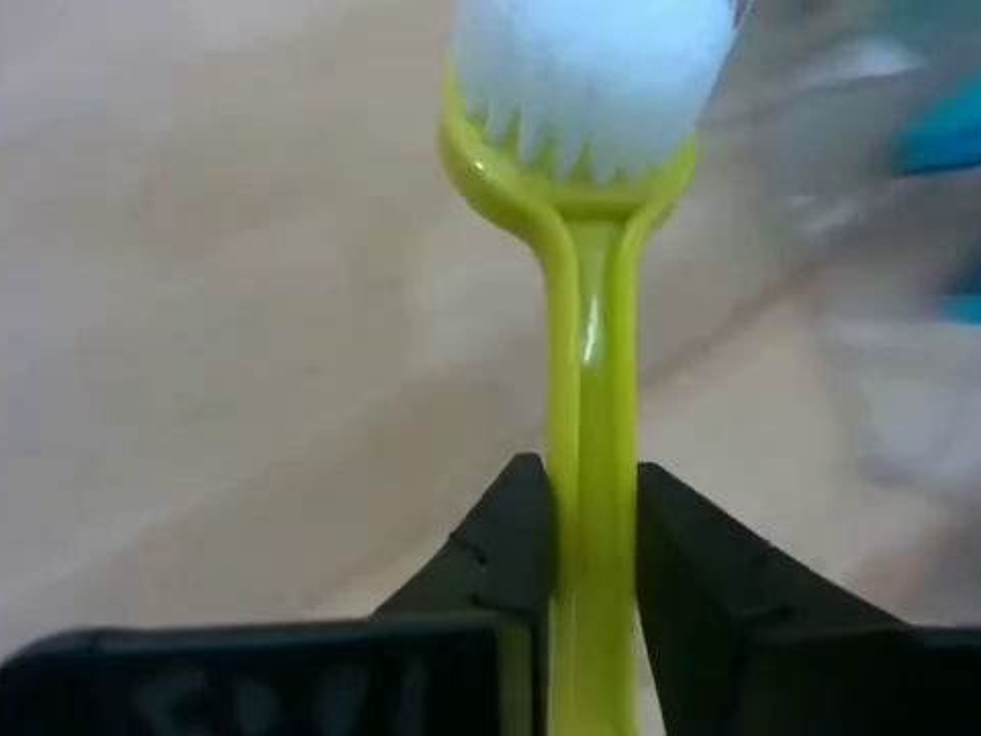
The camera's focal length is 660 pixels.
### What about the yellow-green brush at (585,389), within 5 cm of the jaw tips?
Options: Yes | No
Yes

